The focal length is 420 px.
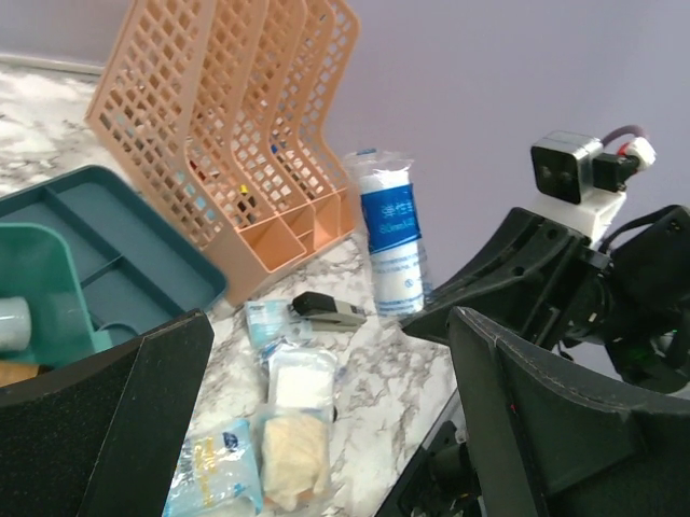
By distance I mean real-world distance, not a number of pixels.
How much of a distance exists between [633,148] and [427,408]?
1.726 feet

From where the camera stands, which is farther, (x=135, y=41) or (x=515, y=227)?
(x=135, y=41)

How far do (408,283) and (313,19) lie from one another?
1.799 feet

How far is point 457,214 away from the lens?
810 mm

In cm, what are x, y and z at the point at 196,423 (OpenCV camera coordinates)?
(-15.7, 16.4, 43.2)

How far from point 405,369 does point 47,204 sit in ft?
1.803

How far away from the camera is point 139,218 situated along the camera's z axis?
51.9 centimetres

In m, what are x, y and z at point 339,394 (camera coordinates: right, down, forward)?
(-0.014, 0.180, 0.581)

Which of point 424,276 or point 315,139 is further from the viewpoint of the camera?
point 315,139

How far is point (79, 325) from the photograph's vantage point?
30.2cm

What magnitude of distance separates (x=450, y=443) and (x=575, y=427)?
65.9 cm

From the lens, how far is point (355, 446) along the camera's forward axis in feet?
1.804

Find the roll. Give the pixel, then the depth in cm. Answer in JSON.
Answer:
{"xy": [390, 231], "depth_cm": 24.0}

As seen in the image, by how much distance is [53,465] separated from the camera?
0.226 ft

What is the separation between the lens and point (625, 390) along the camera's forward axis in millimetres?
75

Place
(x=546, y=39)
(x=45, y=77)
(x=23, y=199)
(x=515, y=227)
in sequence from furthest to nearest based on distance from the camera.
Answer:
(x=546, y=39), (x=45, y=77), (x=23, y=199), (x=515, y=227)

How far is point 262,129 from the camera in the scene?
2.053ft

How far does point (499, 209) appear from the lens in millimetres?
769
